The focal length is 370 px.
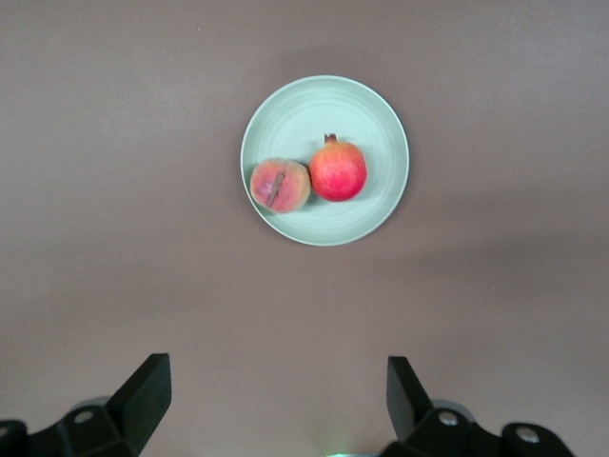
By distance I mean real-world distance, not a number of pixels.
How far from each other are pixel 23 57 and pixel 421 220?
597 millimetres

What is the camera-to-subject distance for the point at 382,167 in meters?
0.506

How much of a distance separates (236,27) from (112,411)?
0.488m

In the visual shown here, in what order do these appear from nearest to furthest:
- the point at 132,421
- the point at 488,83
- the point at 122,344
the point at 132,421
the point at 488,83
the point at 122,344

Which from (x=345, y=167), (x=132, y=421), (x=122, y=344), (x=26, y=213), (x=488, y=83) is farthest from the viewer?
(x=122, y=344)

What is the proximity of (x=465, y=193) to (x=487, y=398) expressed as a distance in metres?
0.345

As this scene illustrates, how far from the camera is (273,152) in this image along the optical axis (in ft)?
1.679

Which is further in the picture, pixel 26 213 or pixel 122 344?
pixel 122 344

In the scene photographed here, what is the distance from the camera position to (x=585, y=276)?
53.7 cm

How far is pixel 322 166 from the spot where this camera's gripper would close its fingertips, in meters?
0.322

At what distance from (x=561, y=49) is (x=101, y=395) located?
87.7 cm

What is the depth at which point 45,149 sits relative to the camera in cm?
53.3

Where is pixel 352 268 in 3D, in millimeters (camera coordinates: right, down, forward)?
(68, 59, 555)

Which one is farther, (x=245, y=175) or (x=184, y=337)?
(x=184, y=337)

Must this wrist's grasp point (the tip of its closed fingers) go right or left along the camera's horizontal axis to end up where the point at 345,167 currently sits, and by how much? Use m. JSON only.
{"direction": "right", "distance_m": 0.058}

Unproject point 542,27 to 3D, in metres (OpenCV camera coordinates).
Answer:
(0.297, -0.255, 0.459)

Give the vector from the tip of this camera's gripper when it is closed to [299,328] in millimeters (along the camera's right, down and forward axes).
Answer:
(-1, 97, 422)

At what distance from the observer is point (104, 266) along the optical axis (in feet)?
1.889

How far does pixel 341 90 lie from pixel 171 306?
415mm

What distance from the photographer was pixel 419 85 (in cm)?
48.5

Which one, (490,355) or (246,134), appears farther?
(490,355)

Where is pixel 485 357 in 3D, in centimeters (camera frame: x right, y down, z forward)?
(28.3, 20.2, 57.9)

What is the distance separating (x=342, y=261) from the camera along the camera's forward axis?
553mm

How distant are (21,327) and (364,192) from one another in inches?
23.89

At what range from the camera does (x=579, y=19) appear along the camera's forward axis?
0.455 meters

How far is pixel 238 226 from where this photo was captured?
0.548m

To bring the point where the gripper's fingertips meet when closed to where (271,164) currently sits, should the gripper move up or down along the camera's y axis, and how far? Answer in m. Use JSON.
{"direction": "up", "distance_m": 0.140}
